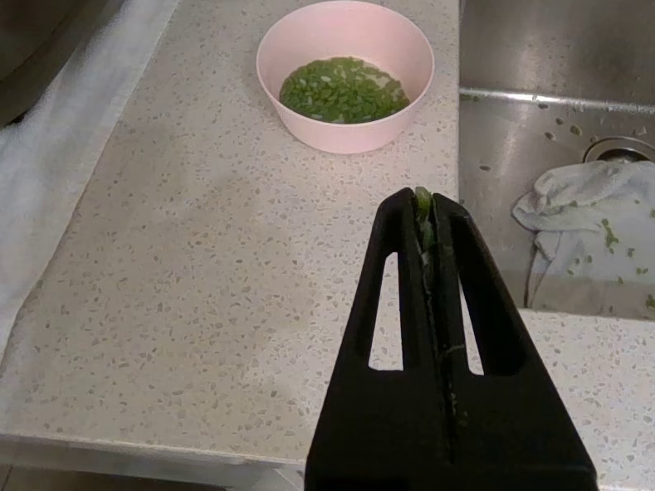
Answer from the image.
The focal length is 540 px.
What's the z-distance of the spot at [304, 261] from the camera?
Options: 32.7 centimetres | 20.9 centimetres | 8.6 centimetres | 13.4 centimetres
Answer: 32.7 centimetres
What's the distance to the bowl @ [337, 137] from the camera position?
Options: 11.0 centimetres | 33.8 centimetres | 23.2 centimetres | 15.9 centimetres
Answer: 33.8 centimetres
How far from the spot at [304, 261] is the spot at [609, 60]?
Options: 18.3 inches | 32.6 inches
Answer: 18.3 inches
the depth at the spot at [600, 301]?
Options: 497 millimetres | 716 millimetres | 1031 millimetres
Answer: 497 millimetres
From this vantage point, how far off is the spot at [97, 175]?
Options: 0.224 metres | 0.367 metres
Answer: 0.367 metres
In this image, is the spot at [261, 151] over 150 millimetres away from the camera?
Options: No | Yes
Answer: Yes
